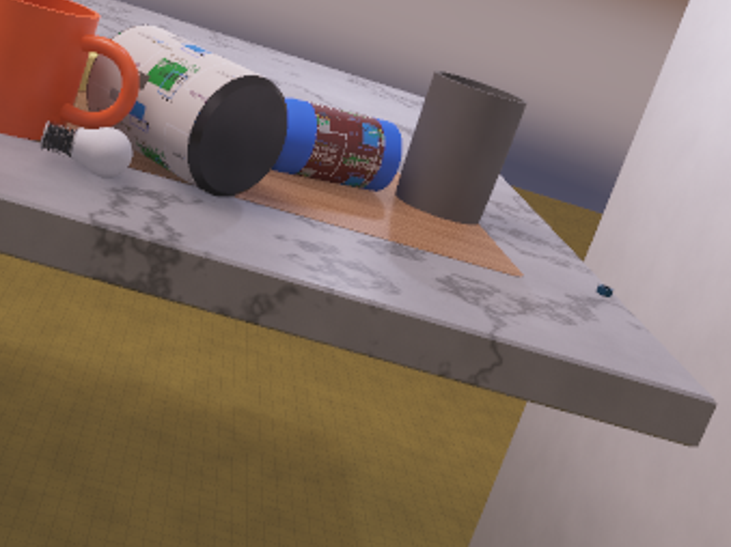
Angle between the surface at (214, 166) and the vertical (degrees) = 0°
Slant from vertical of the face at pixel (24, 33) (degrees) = 1°
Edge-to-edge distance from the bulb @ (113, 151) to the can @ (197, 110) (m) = 0.02 meters
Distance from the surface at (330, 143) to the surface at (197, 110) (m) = 0.16 meters
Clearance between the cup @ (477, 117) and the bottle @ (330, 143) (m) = 0.02 meters
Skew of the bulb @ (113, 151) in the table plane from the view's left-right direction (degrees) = 8°
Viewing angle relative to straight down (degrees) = 75°
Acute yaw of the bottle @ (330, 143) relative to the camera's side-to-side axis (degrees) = 29°
